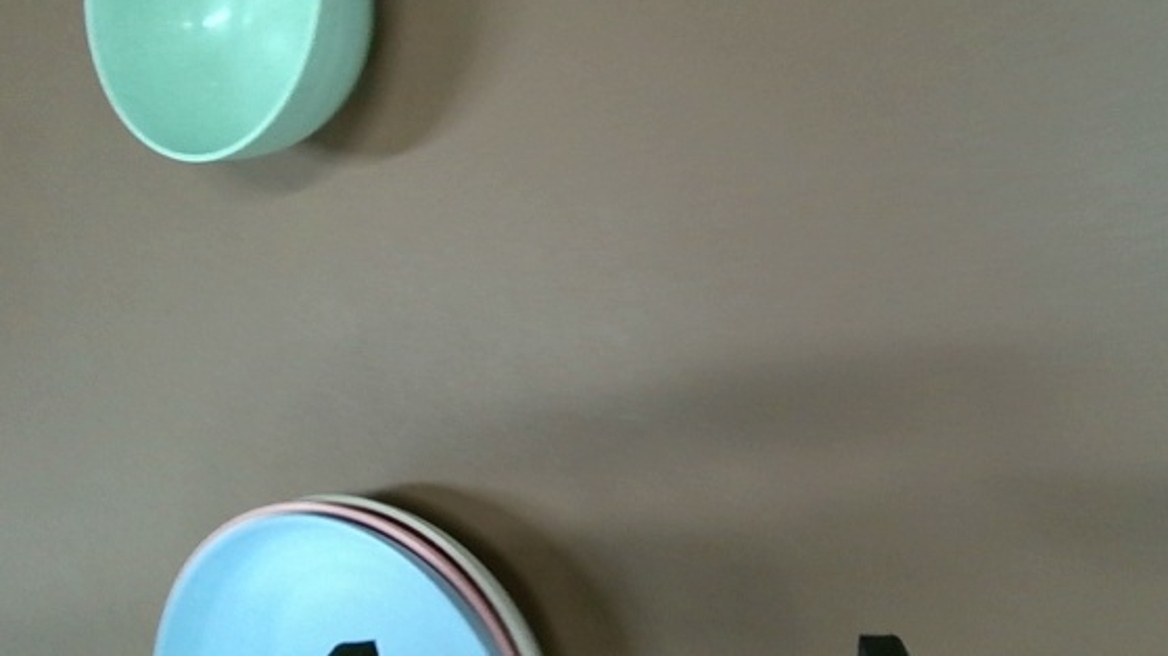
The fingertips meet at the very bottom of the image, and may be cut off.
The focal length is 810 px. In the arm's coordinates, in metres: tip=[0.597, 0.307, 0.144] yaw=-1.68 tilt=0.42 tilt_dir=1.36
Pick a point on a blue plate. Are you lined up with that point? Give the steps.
Blue plate: at (381, 611)
Where the gripper would land: (797, 496)
Error right in the picture ~ -0.171 m
Error up in the picture ~ -0.059 m
Picture right, in the arm's axes = (cos(yaw), sin(yaw)) = (cos(-1.68), sin(-1.68)) = (-0.109, -0.994)
Picture up, in the arm's axes = (-sin(yaw), cos(yaw)) = (0.994, -0.109)
Move = error right * picture right + error up * picture up = -0.171 * (-0.109, -0.994) + (-0.059) * (0.994, -0.109) = (-0.040, 0.176) m
Target = tip + move = (0.597, 0.307) + (-0.040, 0.176) = (0.557, 0.483) m
Length of the move = sqrt((-0.040)**2 + 0.176**2) = 0.180 m
Lined up (within 0.02 m)? 0.180 >= 0.02, so no
